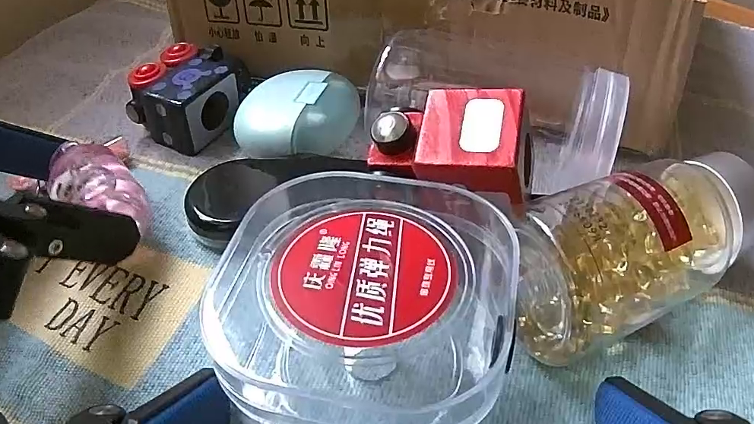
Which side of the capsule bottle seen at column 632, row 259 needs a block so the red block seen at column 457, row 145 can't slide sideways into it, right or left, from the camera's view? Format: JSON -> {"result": "left"}
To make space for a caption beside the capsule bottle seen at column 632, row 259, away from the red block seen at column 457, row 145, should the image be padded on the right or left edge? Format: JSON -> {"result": "right"}
